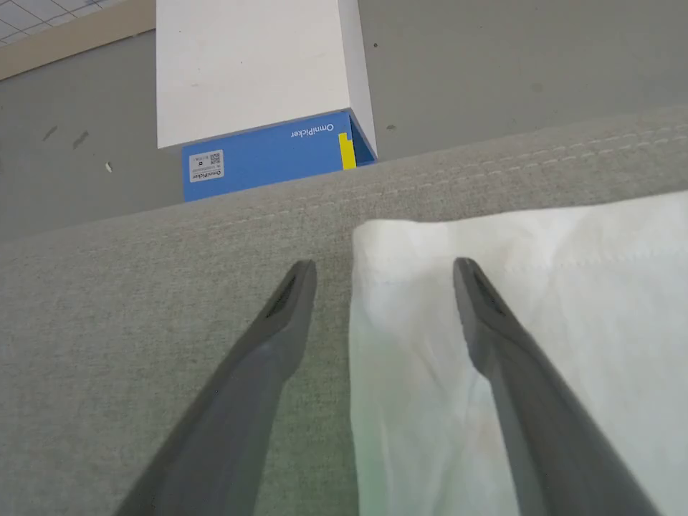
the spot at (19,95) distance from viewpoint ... 26.9 in
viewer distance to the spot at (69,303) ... 5.8 in
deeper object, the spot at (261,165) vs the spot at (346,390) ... the spot at (261,165)
